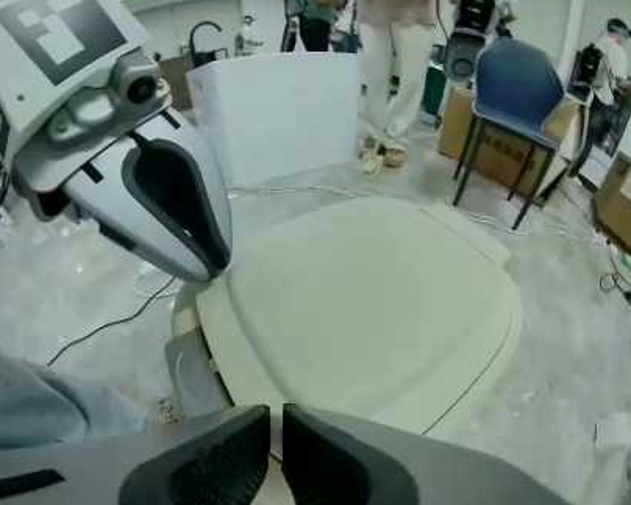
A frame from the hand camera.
Roughly how far is point (472, 433) from point (110, 185) in the actual scene? Report lengths in millimetres. -> Roughly 696 mm.
Judging from the image, how far is point (330, 149) from point (264, 168)? Report lengths in millimetres. -> Roughly 393 mm.
Along the viewing direction, how far away is point (355, 274)? Report lengths in millimetres. -> Roughly 165 mm.
In this picture, how far from the camera is point (110, 185)? Report lengths in millimetres. -> Roughly 100 mm.
What is the range offset of point (472, 433) behind point (297, 366)? Report lengths in millimetres. -> Roughly 270 mm.
Report the depth value at point (417, 372). Report lengths in millimetres. -> Roughly 125 mm.
Along the viewing direction, how far away is point (264, 168)? Report lengths in millimetres. -> Roughly 1165 mm.
